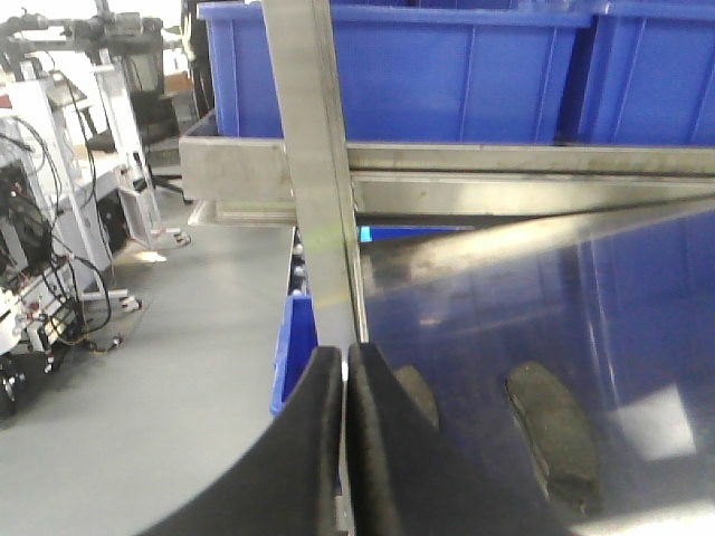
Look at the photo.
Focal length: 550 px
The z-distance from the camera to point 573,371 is 362 millimetres.
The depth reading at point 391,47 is 660 millimetres.
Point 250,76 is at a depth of 662 millimetres.
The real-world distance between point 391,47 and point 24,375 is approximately 1670 millimetres.
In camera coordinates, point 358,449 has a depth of 91 millimetres.
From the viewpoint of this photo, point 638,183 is 612 millimetres away.
